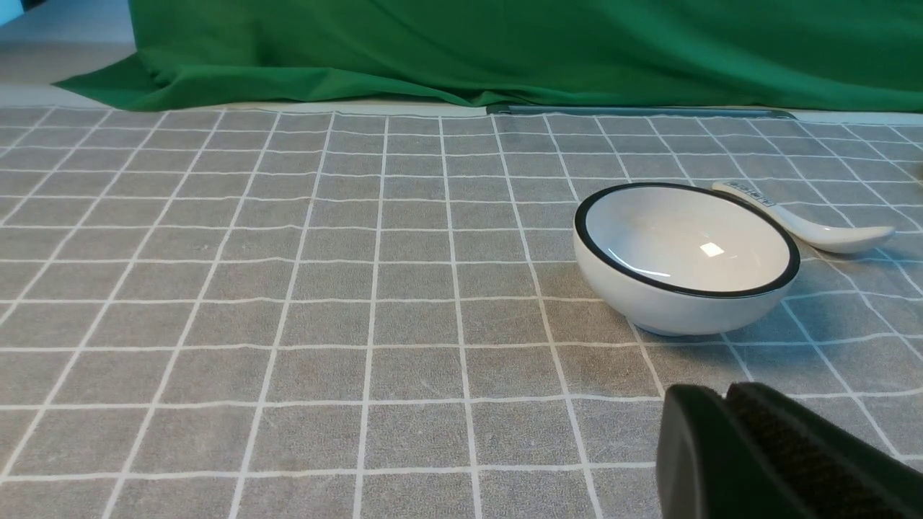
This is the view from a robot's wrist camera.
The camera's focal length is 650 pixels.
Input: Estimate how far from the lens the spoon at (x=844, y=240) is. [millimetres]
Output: In camera coordinates, the spoon at (x=844, y=240) has a depth of 417 mm.
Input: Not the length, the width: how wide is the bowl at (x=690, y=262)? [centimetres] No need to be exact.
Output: The real-world width of the bowl at (x=690, y=262) is close to 11 cm.
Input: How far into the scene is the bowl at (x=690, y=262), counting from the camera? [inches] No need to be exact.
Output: From the viewpoint of this photo, the bowl at (x=690, y=262) is 15 in away.
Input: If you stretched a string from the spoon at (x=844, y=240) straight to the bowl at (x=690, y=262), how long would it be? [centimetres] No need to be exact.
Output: Measured in 3D, the distance from the spoon at (x=844, y=240) to the bowl at (x=690, y=262) is 12 cm.
